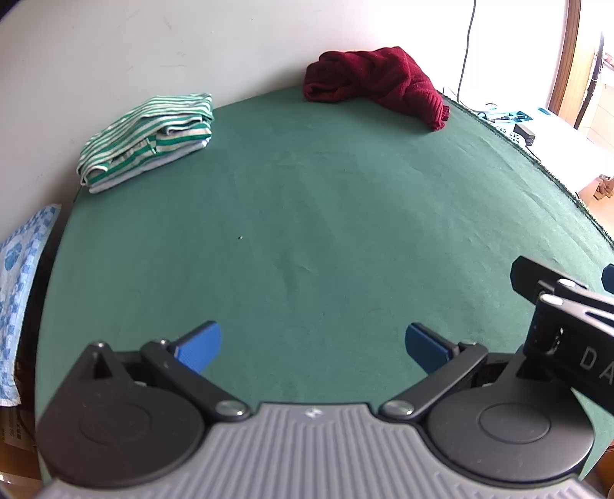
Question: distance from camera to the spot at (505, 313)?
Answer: Around 239 mm.

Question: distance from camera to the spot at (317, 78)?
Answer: Around 527 mm.

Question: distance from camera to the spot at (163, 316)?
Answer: Around 257 mm.

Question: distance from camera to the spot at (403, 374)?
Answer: Around 216 mm.

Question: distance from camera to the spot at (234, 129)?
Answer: Around 471 mm.

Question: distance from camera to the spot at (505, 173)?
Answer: Around 369 mm.

